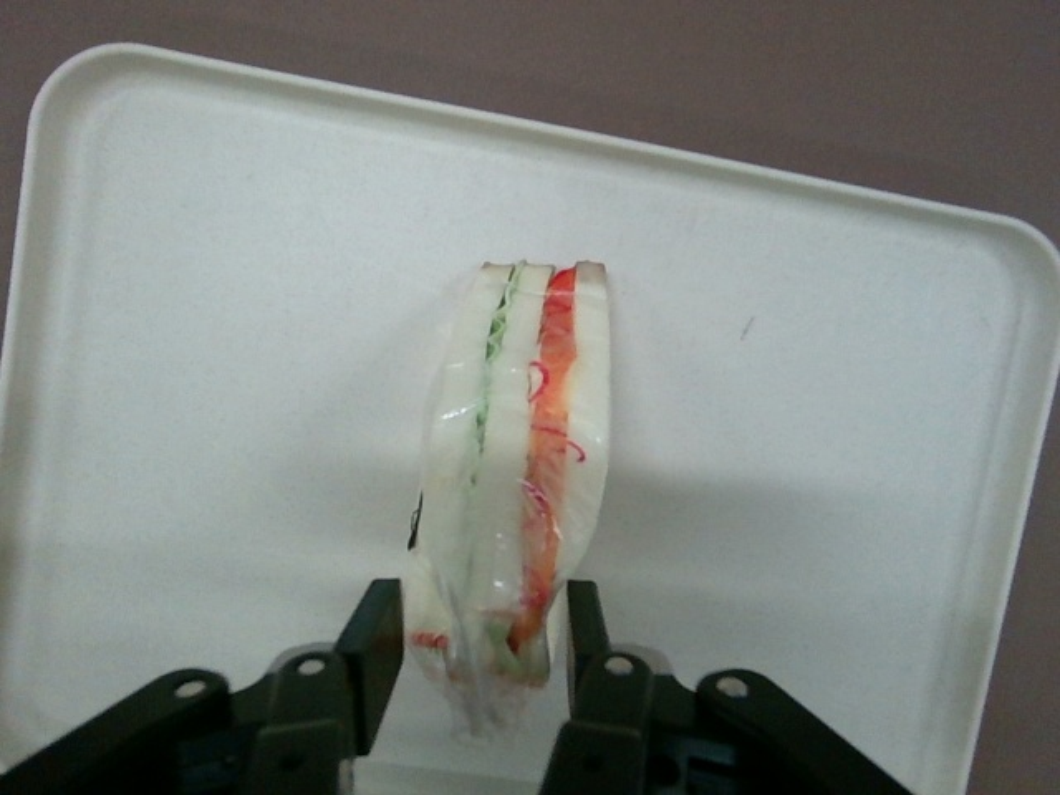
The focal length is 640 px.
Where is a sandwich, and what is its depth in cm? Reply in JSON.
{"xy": [510, 481], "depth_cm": 15.2}
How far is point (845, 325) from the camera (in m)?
0.246
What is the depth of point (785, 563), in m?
0.251
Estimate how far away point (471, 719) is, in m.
0.163
